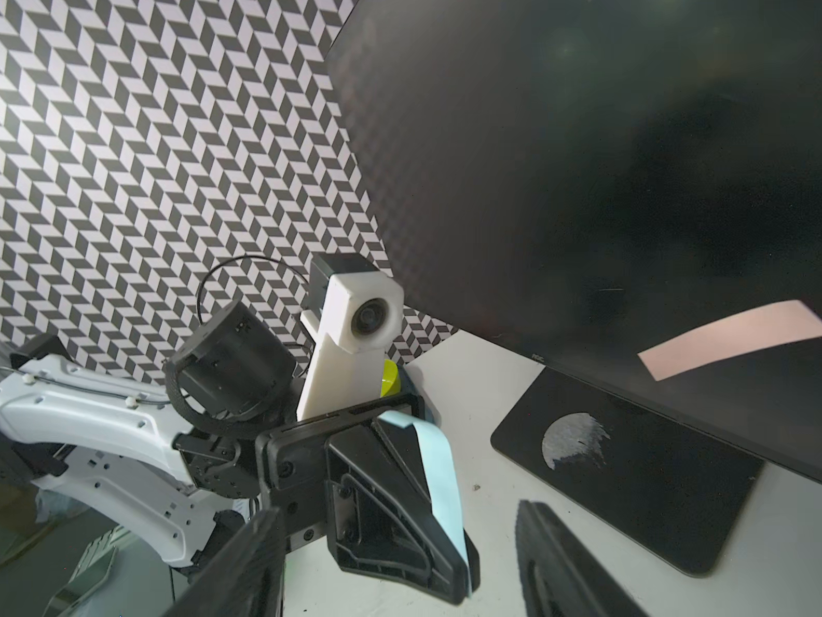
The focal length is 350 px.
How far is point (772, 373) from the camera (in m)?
0.172
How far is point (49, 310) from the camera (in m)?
0.603
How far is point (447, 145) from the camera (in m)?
0.303
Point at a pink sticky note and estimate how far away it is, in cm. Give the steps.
Pixel: (779, 323)
Edge pixels: (728, 316), (738, 355)
Size in the image = √((738 - 728)² + (355 - 316)²) = 40 px
Real size ≈ 2.0 cm
Depth = focal length × real size / size in the image = 350 × 2.0 / 40 = 17.5 cm
